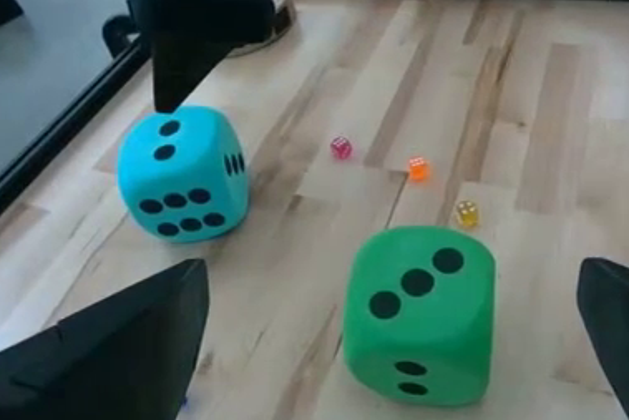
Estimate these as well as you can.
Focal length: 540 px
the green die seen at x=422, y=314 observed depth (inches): 10.8
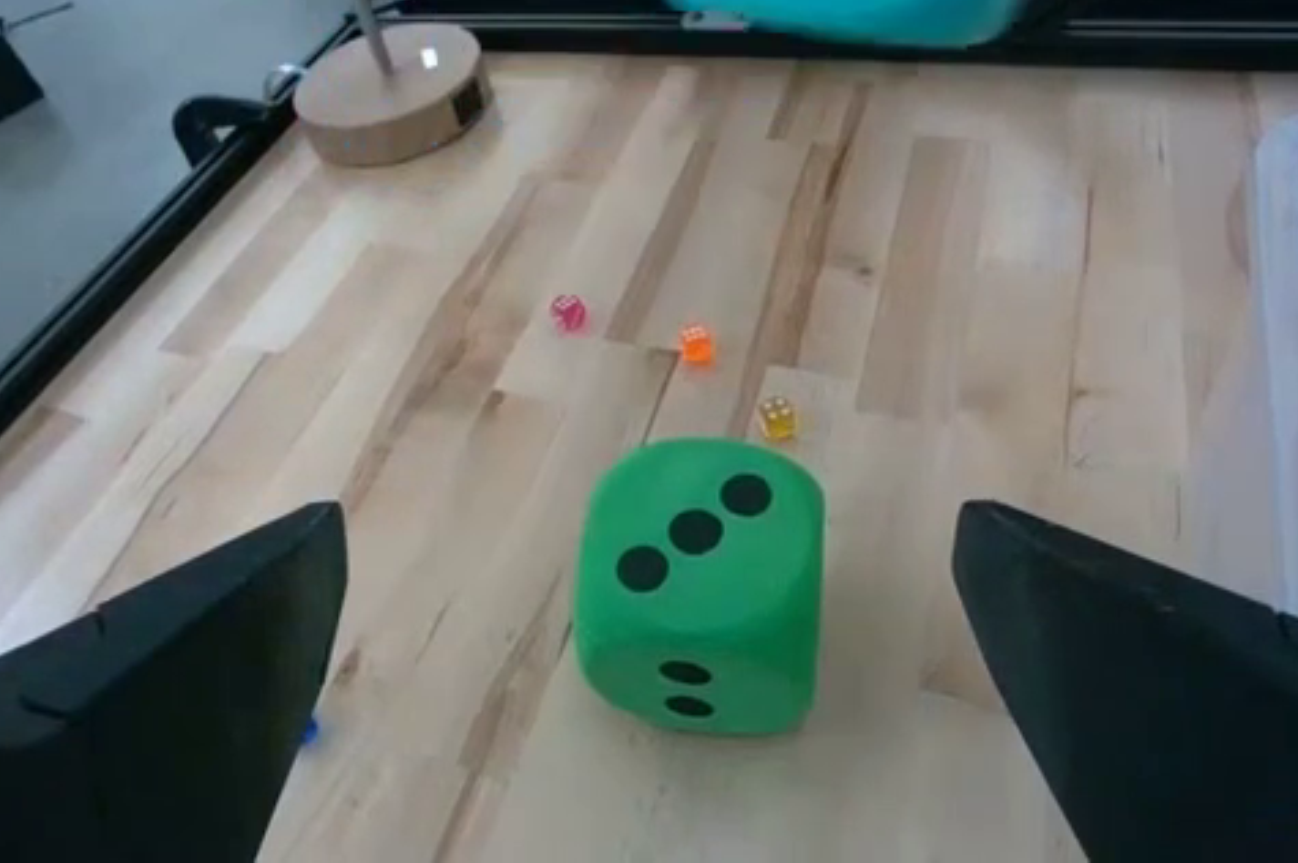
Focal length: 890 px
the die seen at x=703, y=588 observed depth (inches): 10.7
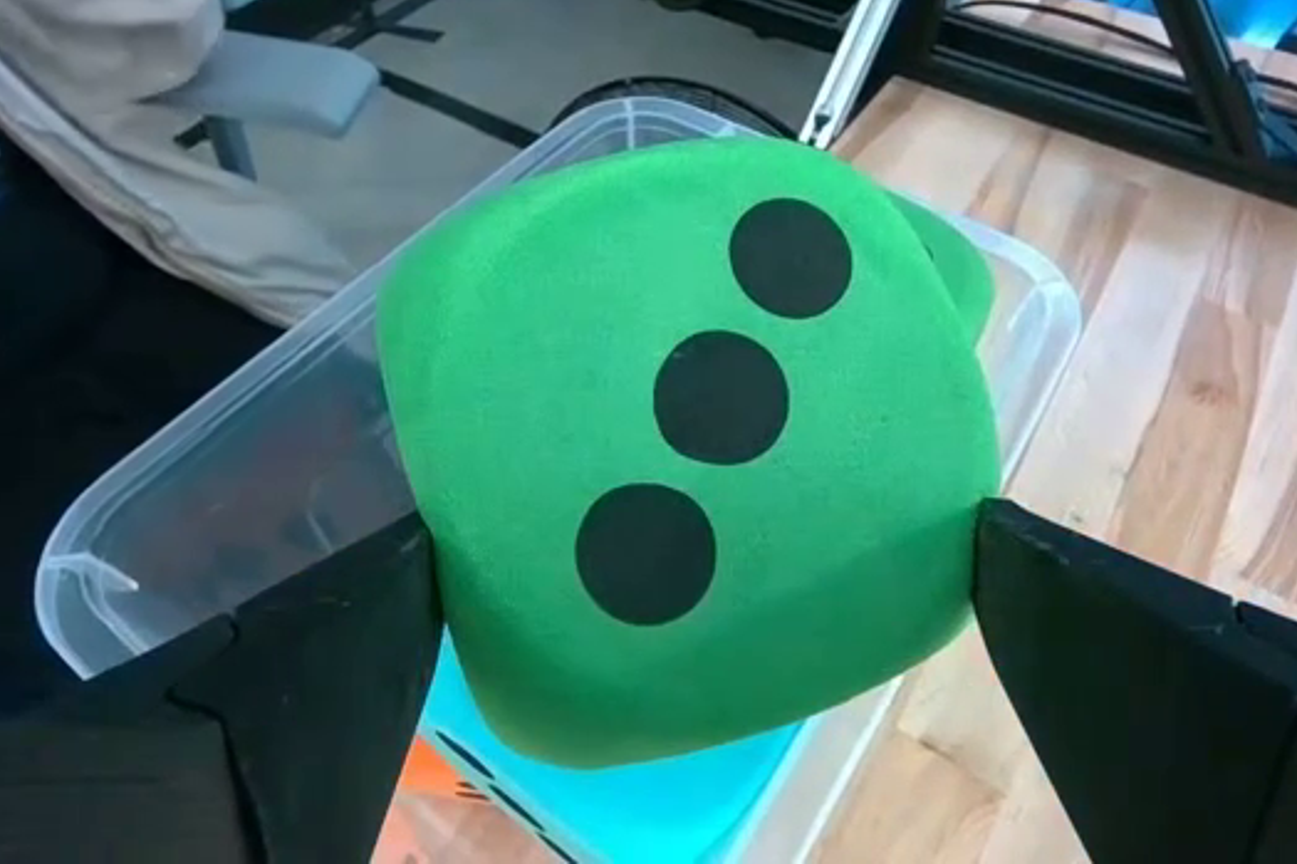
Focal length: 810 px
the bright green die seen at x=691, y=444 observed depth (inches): 4.1
